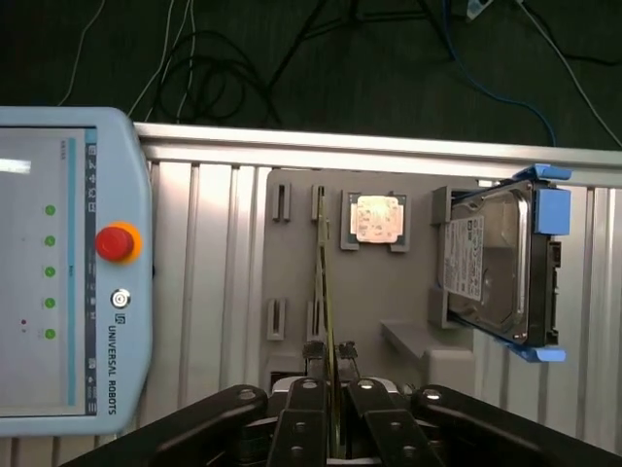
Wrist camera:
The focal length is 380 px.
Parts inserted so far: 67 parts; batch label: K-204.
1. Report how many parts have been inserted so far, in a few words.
67 parts
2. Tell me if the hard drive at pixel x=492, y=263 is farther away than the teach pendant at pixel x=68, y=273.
no
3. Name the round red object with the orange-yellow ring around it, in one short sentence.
It is an emergency stop button.
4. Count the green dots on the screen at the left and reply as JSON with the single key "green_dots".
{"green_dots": 5}
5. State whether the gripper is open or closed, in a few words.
Closed, or nearly so.
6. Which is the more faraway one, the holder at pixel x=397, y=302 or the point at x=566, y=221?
the holder at pixel x=397, y=302
